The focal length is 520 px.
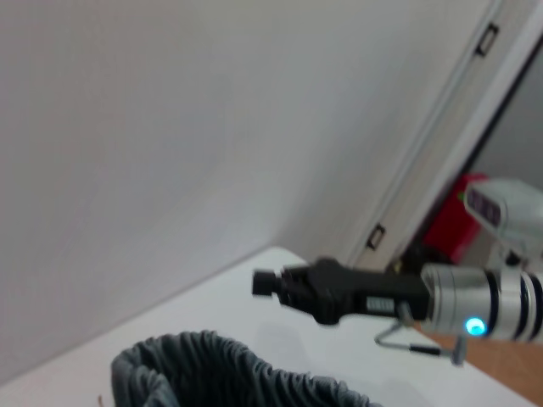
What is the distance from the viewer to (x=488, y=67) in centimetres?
176.7

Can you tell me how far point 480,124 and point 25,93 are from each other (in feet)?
6.156

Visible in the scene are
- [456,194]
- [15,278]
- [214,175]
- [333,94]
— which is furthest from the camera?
[456,194]

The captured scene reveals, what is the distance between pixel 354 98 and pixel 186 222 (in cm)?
35.0

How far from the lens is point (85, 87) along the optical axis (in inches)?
13.24

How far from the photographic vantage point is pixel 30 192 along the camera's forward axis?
13.53 inches

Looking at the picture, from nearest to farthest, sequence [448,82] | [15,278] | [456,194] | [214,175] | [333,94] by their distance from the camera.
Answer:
[15,278], [214,175], [333,94], [448,82], [456,194]

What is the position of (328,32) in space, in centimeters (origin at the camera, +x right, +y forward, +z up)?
(6.9, 57.9, 19.3)

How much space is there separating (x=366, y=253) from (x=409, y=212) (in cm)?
27.6

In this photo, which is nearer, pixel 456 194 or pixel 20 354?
pixel 20 354

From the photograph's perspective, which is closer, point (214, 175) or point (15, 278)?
point (15, 278)

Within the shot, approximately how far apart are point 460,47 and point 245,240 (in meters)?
0.696

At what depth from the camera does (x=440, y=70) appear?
1069 millimetres

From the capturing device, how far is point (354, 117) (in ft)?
2.612

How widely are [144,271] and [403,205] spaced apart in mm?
1726

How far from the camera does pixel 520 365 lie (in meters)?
2.041

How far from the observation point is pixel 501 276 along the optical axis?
460 mm

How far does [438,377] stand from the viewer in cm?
67.1

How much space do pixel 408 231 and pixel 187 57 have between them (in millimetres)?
1896

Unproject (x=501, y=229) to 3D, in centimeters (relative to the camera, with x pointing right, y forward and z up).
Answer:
(18.4, 41.0, -1.9)

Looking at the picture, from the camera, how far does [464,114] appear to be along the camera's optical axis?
6.114ft

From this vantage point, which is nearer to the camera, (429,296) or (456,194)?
(429,296)

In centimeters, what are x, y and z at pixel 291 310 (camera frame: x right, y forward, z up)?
(3.3, 67.8, -13.8)
